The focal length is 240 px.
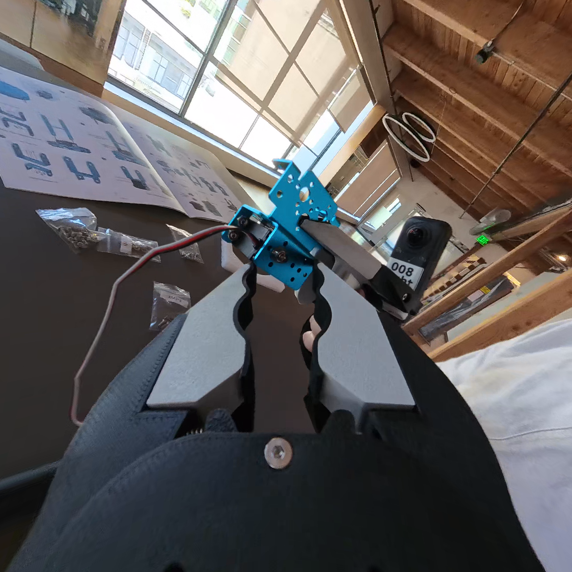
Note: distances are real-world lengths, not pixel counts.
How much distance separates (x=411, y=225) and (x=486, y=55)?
3.985 meters

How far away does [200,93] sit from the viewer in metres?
3.369

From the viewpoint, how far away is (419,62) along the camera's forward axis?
3.891 metres

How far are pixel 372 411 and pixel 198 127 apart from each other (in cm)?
461.7

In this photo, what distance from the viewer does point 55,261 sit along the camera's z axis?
0.212 metres

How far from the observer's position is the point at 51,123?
330 millimetres

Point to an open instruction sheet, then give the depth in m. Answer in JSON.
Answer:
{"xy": [93, 148], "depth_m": 0.347}

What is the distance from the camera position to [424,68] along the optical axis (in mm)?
3869

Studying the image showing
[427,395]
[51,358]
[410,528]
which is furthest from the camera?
[51,358]

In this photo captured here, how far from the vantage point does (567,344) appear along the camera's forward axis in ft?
0.831

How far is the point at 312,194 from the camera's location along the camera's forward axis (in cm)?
14.5

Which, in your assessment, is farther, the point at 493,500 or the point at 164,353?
the point at 164,353

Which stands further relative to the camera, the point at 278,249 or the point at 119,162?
the point at 119,162

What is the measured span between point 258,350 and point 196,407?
0.238 m

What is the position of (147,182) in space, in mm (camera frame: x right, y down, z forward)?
(-215, -160, 371)

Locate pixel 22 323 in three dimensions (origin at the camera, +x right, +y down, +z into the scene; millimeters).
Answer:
(-184, 26, 167)

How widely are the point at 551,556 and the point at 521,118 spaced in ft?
16.908

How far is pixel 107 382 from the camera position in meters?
0.176
